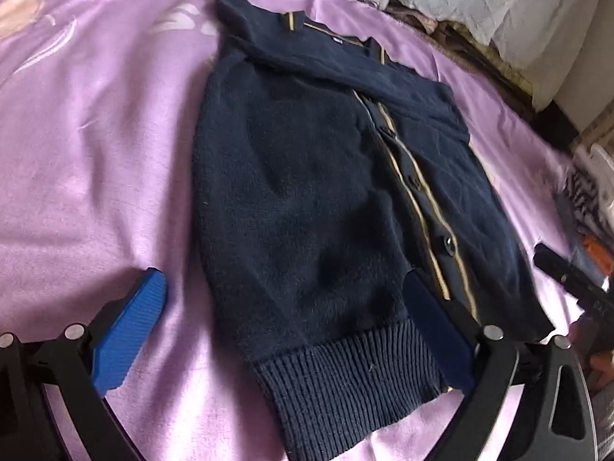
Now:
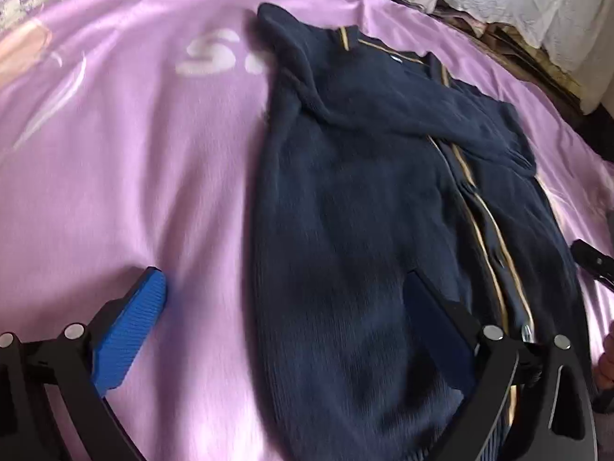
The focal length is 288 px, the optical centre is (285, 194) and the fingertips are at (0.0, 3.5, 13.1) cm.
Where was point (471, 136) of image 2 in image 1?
[398, 97]
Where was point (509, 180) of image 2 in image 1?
[435, 138]
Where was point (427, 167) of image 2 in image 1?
[348, 111]
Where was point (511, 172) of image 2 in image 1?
[438, 133]
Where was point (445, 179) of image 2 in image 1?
[365, 123]
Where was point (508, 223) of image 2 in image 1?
[430, 166]
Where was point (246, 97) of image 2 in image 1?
[201, 48]
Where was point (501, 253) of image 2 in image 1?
[418, 182]
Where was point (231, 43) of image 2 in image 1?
[192, 14]
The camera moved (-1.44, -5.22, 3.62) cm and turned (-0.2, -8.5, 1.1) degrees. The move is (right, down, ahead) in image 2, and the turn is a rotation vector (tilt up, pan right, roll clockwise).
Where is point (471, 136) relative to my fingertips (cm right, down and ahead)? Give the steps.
Same point in image 1: (398, 97)
Lens distortion: large, but it mostly cancels out here
With the camera's turn undone = (398, 97) rotated by (0.2, 8.5, -1.1) degrees = (449, 86)
Disparity in y = 86 - 136 = -50 px
Pixels from centre = 86 - 194 = -108 px
Depth = (focal length * move down - pixels from centre * move ahead) / disparity = (288 * (-5.22) - (-108) * 3.62) / (-50) = (-1503.36 - (-390.96)) / (-50) = -1112.4 / (-50) = 22.2 cm
Right of the camera: about 17.2 cm
Down from the camera: about -5.3 cm
Offset = (right, down, depth) - fingertips = (17.2, -5.3, 22.2) - (0.0, 3.5, 13.1) = (17.2, -8.8, 9.1) cm
Between the fingers? no
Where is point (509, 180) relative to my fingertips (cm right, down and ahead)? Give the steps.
Same point in image 1: (435, 138)
Lens distortion: too large to triangulate
Depth by eye: about 21.4 cm
Right of the camera: about 21.5 cm
Down from the camera: about -1.3 cm
Offset = (right, down, depth) - fingertips = (21.5, -1.3, 21.4) - (0.0, 3.5, 13.1) = (21.5, -4.8, 8.3) cm
Between the fingers? no
